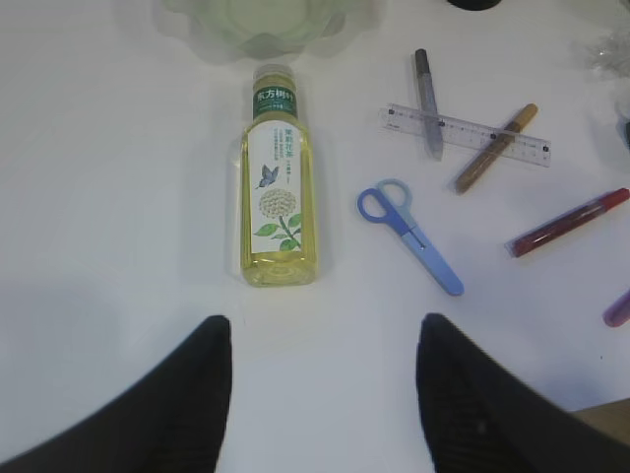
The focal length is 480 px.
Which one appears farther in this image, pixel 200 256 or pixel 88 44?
pixel 88 44

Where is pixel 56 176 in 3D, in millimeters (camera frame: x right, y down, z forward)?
(-238, -39, 448)

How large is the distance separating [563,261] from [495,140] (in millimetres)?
128

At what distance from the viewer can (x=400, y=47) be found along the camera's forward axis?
52.7cm

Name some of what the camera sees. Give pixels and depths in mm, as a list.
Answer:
- bottle [280, 187]: 382 mm
- plate [265, 20]: 534 mm

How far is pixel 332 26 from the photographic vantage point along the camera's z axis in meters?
0.537

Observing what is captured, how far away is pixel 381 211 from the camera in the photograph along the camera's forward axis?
0.445 m

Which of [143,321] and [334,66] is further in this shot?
[334,66]

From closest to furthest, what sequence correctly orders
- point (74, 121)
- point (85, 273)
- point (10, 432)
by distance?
point (10, 432), point (85, 273), point (74, 121)

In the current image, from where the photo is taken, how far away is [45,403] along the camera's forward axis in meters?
0.370

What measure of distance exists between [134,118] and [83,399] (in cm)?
25.8

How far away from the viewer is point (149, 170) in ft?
1.490

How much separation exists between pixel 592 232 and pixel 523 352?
135 millimetres

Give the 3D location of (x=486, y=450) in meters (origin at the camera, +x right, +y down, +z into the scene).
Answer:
(0.027, 0.036, 0.076)

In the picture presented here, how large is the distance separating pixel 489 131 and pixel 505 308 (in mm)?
173

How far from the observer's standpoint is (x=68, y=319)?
39.6cm

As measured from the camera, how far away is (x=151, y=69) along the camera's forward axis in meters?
0.503

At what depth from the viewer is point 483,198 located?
45.4cm
